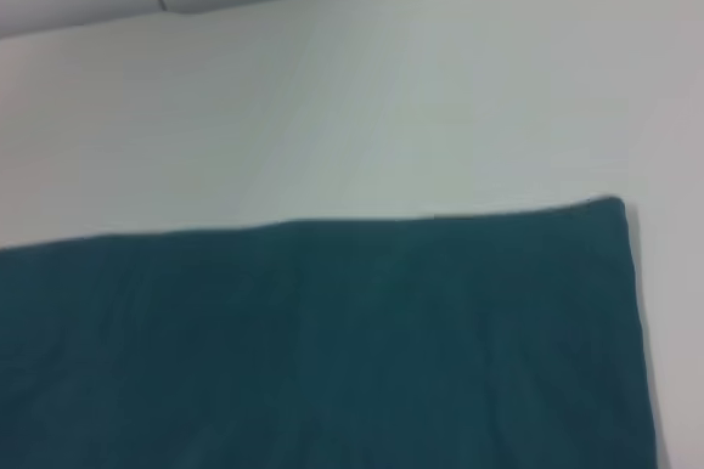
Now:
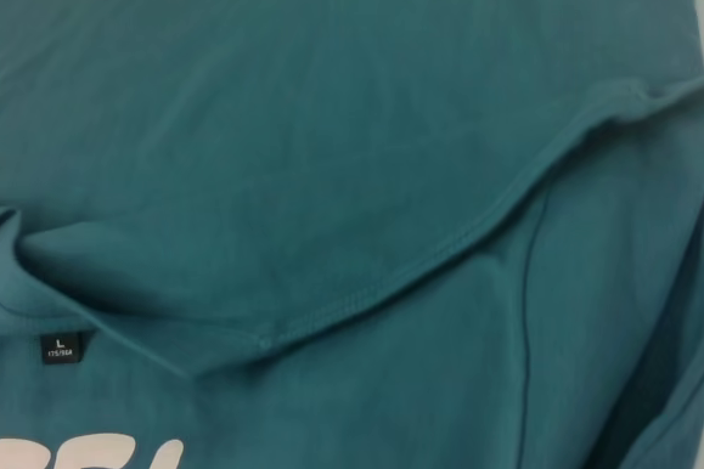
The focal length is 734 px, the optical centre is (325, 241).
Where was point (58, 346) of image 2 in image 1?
out of view
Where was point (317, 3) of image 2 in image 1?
[310, 405]
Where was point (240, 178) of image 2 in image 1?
out of view
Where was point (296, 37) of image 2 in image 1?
[287, 441]
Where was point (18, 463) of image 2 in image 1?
out of view
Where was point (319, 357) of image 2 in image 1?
out of view
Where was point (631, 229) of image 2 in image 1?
out of view
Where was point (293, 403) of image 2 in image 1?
out of view
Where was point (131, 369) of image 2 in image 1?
out of view
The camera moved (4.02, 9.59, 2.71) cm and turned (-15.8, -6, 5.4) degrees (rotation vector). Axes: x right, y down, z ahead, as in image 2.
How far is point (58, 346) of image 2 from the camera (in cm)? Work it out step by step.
Same point in image 1: out of view, so can't triangulate
Estimated depth ≈ 30.8 cm
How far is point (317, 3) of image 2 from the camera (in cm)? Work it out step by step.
Same point in image 1: (310, 405)
Lens distortion: small
Without the rotation = (310, 405) rotated by (15.8, 6, -5.4) degrees = (393, 197)
Disparity in y = 197 - 3 = 194 px
Pixels from centre = 197 - 241 = -44 px
Depth = (focal length × move down - pixels from centre × move ahead) / disparity = (734 × 9.59 - (-44) × 2.71) / 194 = (7039.06 - (-119.24)) / 194 = 7158.3 / 194 = 36.9 cm
